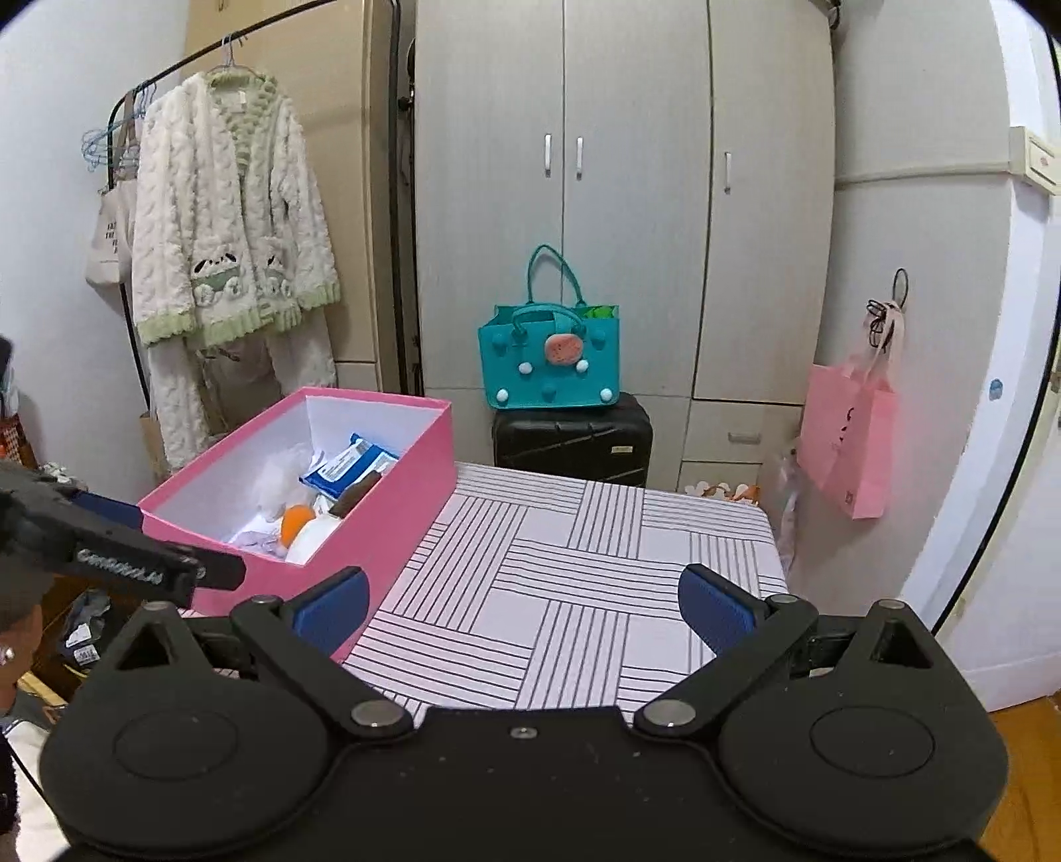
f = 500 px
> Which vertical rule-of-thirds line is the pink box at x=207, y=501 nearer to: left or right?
Left
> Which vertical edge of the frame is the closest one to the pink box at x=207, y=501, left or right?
Left
